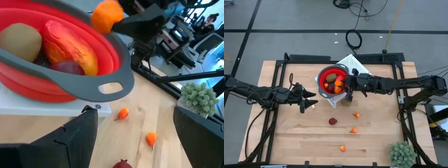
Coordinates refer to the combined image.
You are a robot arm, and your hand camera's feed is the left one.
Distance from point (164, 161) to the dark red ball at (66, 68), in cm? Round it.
Roughly 36 centimeters.
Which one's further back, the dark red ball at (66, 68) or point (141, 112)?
Point (141, 112).
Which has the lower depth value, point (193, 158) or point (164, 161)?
Point (193, 158).
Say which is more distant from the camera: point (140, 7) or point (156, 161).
Point (156, 161).
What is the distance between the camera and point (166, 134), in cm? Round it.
Roughly 47 centimeters.
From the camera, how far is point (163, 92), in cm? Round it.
Roughly 67 centimeters.
